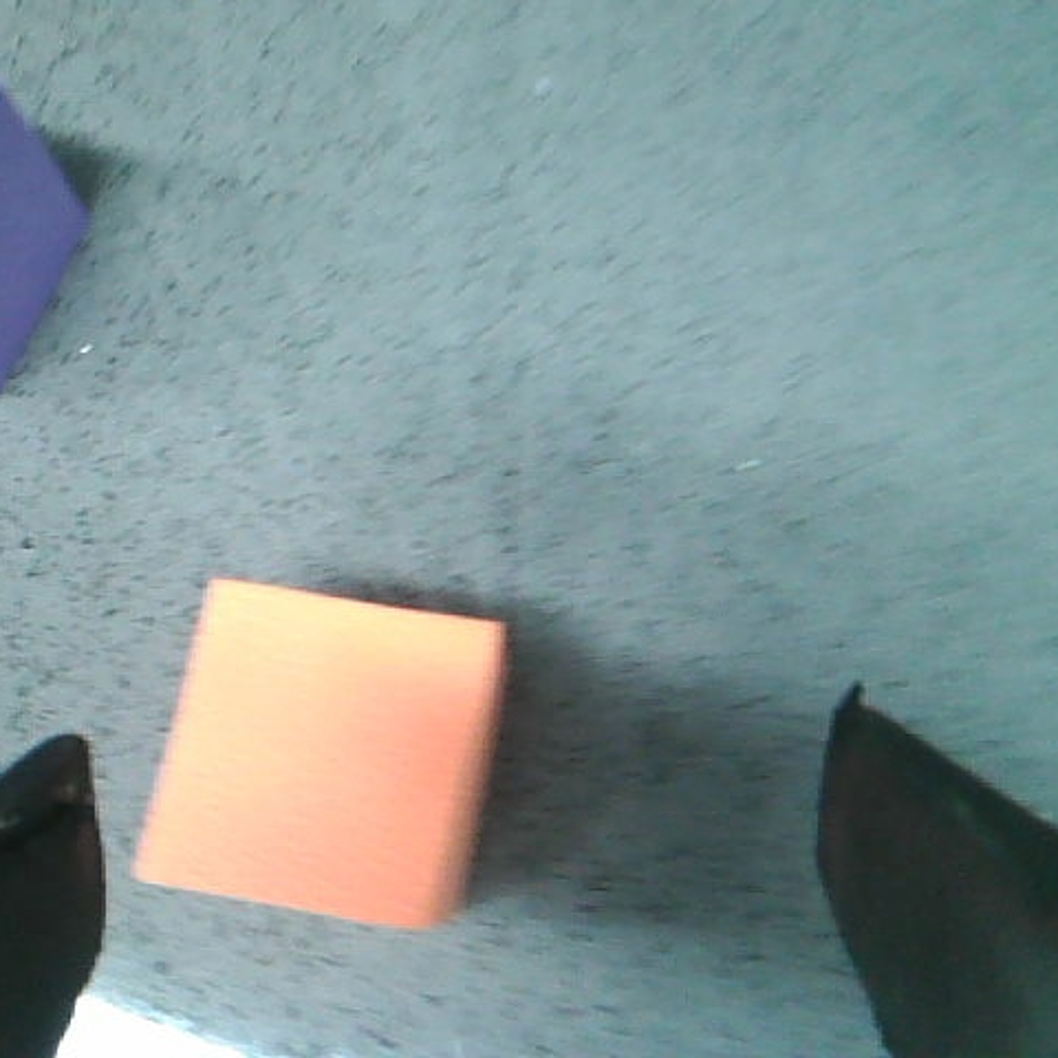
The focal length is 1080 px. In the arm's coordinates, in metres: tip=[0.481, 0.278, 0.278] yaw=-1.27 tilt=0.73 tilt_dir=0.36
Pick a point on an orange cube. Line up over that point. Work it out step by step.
Orange cube: at (327, 761)
Spot straight below the gripper: (503, 870)
Gap right in the picture ≈ -0.031 m
Gap up in the picture ≈ 0.017 m
Picture right, in the arm's axes = (cos(yaw), sin(yaw)) = (cos(-1.27), sin(-1.27)) = (0.296, -0.955)
Picture up, in the arm's axes = (-sin(yaw), cos(yaw)) = (0.955, 0.296)
Move = gap right · picture right + gap up · picture up = -0.031 · (0.296, -0.955) + 0.017 · (0.955, 0.296) = (0.007, 0.035) m
Goal = tip + move = (0.481, 0.278) + (0.007, 0.035) = (0.488, 0.313) m
Length of the move = √(0.007² + 0.035²) = 0.036 m
Lined up before moving (within 0.02 m)? 0.036 ≥ 0.02, so no
